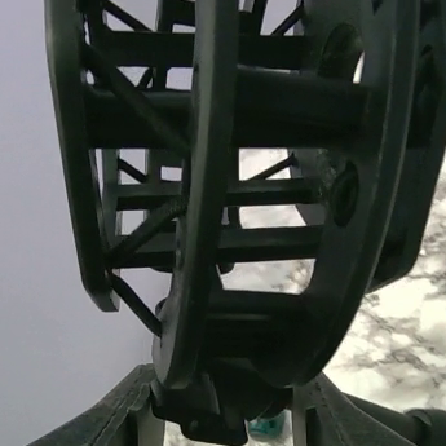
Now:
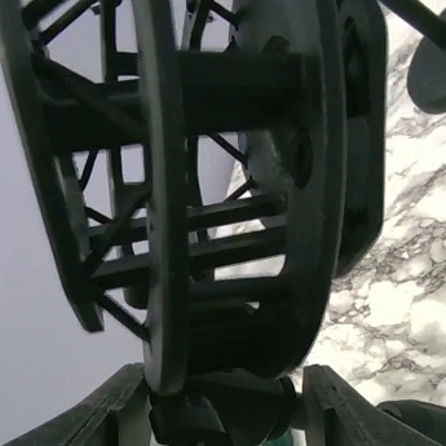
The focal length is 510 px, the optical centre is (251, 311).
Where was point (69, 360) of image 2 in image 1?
[59, 304]
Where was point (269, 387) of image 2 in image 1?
moved
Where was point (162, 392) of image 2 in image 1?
on the gripper
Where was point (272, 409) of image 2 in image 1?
moved
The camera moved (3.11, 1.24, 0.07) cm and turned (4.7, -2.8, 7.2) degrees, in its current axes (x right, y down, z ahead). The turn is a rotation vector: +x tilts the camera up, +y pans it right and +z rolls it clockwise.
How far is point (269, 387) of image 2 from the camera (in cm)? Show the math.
Match in image 1: it moved, so can't triangulate
Depth by eye ≈ 14.8 cm
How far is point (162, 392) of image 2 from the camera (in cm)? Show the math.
Match in image 1: it moves with the camera, so can't triangulate
Depth by eye ≈ 10.2 cm
